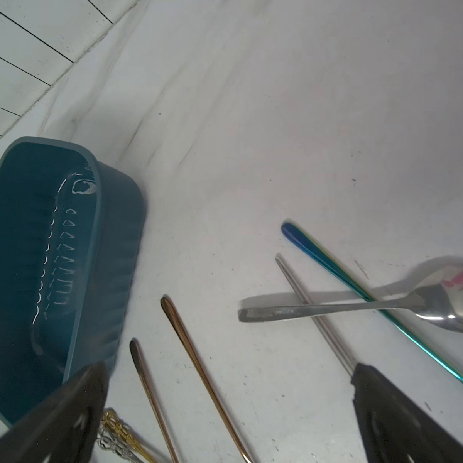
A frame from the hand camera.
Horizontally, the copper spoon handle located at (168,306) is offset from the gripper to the left.
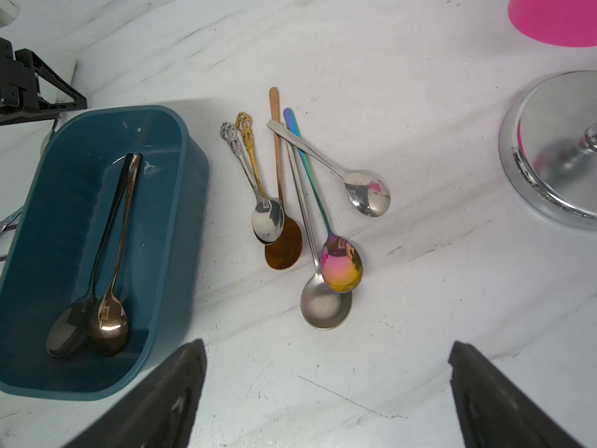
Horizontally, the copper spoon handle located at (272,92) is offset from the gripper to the left.
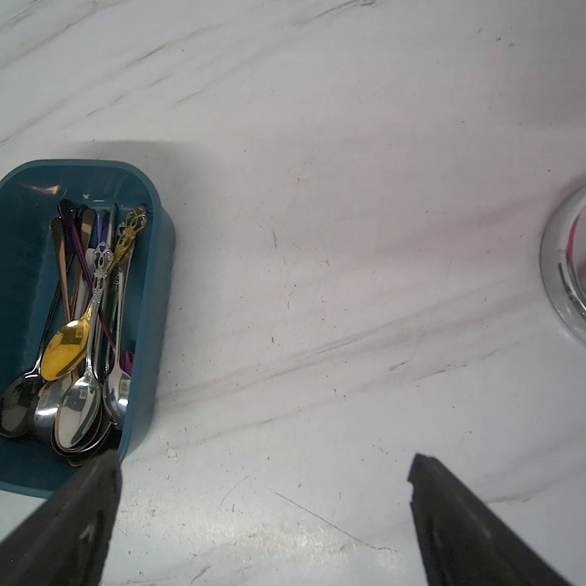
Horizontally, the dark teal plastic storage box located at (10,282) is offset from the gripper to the left.
